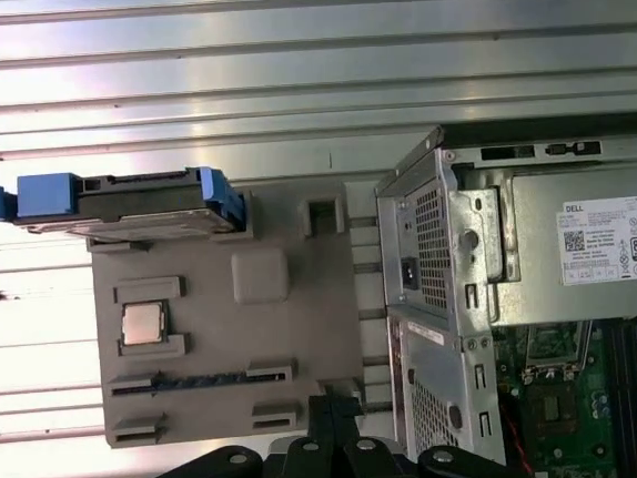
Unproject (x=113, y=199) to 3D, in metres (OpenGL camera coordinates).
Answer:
(-0.103, 0.020, -0.218)

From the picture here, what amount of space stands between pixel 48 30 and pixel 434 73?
13.46 inches

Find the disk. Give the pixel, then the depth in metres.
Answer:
(118, 203), 0.218 metres

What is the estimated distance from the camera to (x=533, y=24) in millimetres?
403

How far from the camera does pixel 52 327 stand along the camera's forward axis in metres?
0.361

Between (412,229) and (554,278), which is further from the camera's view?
(412,229)

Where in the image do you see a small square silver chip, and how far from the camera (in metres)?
[141,325], 0.348 metres

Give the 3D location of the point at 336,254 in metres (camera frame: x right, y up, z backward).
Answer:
(0.015, -0.013, -0.372)

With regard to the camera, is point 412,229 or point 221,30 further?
point 221,30

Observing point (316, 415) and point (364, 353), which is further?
point (364, 353)

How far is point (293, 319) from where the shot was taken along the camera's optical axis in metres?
0.366

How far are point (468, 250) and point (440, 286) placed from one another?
7.1 cm

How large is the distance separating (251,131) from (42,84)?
0.614 feet

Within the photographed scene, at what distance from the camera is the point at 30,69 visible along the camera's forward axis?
37.5cm

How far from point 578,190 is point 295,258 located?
0.211 metres

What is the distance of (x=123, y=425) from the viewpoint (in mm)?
338

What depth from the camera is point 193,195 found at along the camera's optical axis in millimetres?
220

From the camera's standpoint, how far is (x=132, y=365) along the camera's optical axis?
1.158 ft

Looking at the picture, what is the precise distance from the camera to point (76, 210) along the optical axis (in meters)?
0.216
